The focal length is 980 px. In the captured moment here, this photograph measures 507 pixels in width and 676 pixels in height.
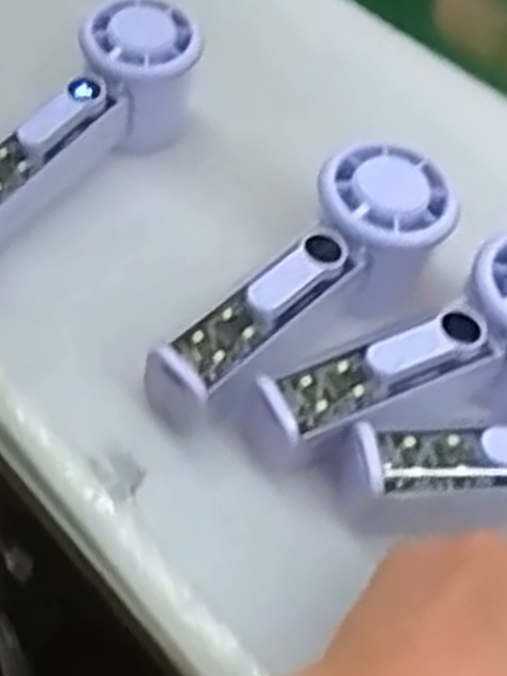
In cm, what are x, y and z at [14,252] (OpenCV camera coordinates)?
(-10.7, -3.8, 42.8)

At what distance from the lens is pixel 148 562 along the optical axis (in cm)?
37.1

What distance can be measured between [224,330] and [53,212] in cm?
10.9

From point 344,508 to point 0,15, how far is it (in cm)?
49.6

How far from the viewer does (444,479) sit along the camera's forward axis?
37.3cm

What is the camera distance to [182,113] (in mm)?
473

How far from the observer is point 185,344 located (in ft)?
1.246

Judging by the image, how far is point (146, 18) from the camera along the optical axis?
447mm

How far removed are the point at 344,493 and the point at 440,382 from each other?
56 mm

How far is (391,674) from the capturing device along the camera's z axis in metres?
0.304

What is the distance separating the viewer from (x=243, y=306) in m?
0.390

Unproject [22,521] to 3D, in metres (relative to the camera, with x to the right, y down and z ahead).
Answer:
(-0.138, 0.107, 0.588)

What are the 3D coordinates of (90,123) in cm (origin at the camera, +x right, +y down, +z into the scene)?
(-7.3, -9.7, 43.0)

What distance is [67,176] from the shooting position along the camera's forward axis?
436 millimetres

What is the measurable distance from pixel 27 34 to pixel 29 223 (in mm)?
363

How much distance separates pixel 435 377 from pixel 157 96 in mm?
182

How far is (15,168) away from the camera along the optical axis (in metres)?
0.410

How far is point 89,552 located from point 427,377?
0.143 meters
